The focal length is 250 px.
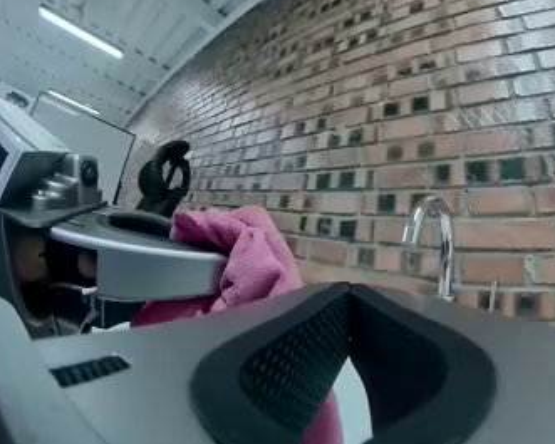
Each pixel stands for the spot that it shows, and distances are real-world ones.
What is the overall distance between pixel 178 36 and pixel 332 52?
8.443 ft

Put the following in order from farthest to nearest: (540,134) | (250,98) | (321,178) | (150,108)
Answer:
(150,108) → (250,98) → (321,178) → (540,134)

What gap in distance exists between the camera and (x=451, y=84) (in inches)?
16.32

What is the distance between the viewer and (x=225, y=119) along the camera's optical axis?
1189 mm

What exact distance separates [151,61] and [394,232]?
3.749 meters

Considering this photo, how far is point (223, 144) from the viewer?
114.3 centimetres

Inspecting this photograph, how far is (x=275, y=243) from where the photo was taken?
0.535 feet

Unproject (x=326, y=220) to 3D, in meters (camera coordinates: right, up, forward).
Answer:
(0.122, 0.002, 0.647)

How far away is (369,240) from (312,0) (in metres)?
1.117

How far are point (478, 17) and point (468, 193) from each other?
0.471 meters

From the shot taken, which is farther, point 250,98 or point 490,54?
point 250,98

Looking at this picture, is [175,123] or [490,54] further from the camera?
[175,123]

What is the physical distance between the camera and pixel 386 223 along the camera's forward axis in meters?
0.519

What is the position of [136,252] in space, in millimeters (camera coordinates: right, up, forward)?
(-73, -18, 135)

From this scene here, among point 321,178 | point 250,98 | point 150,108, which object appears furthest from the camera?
point 150,108

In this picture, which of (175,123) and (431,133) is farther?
(175,123)

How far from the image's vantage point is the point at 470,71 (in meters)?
0.379

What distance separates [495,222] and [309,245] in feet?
1.469

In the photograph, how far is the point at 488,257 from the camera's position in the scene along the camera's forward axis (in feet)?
1.166

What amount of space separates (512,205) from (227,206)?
91.2 cm

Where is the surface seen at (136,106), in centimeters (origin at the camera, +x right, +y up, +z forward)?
(-252.5, 181.0, 403.1)

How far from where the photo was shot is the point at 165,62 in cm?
294.0

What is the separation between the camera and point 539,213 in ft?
0.946
